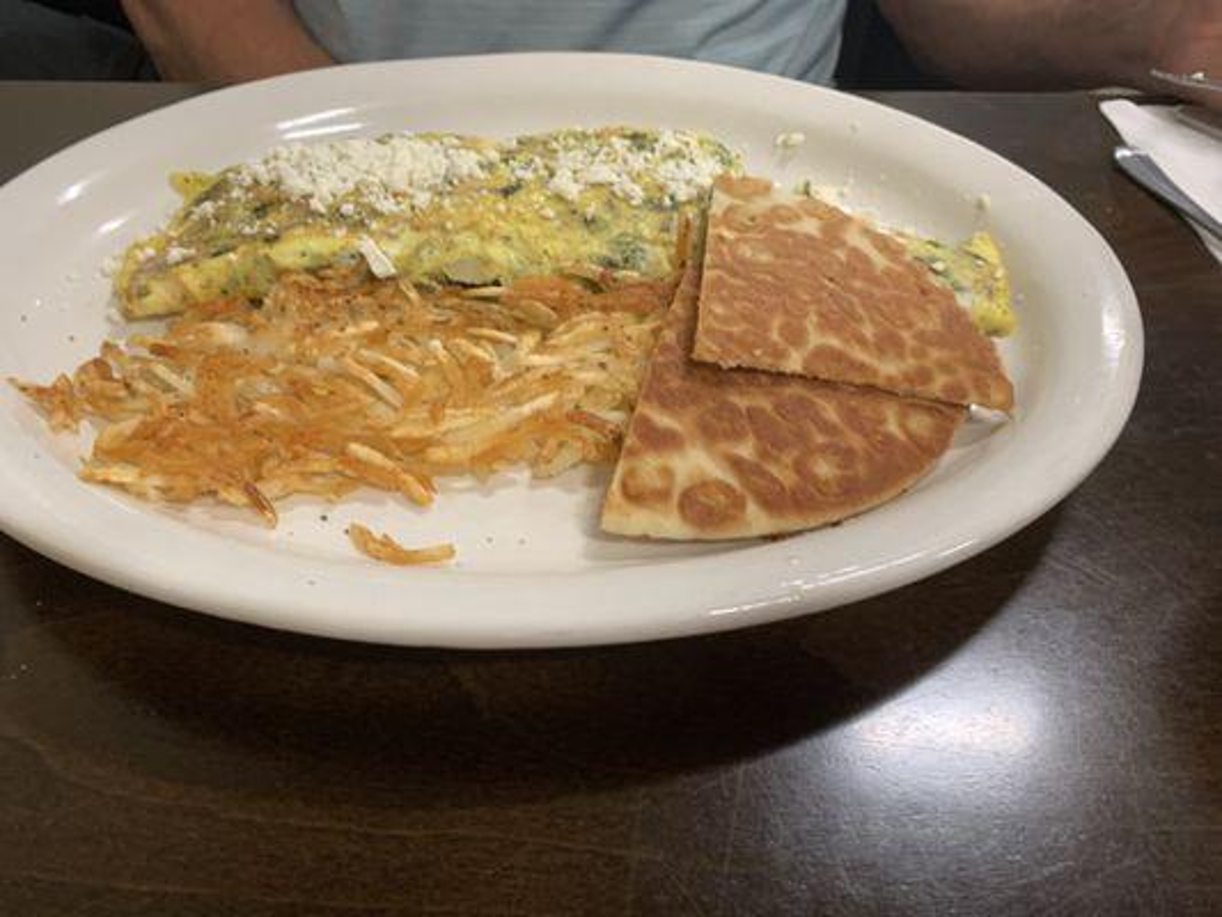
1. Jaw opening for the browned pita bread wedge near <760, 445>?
3.3 inches
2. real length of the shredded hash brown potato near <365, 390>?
6.8 inches
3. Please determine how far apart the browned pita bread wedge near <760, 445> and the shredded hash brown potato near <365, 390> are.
4.6 inches
